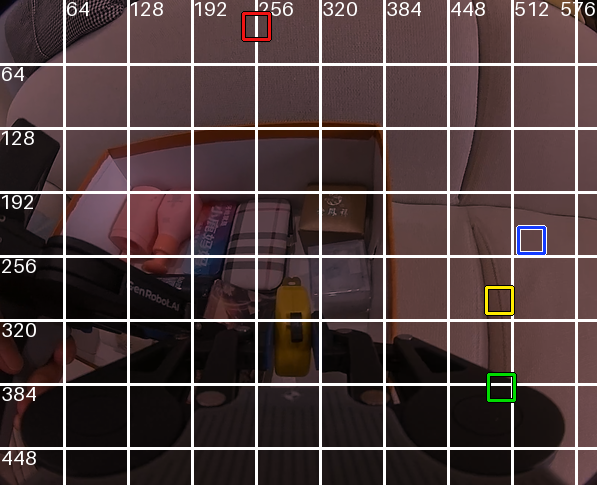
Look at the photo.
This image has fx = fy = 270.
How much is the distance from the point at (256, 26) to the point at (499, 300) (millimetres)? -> Roughly 387 mm in a straight line.
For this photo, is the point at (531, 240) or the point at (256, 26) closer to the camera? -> The point at (256, 26) is closer.
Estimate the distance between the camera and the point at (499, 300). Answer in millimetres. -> Maybe 241 mm.
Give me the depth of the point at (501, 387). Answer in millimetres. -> Its depth is about 52 mm.
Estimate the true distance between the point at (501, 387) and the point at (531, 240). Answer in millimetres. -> The distance is about 354 mm.
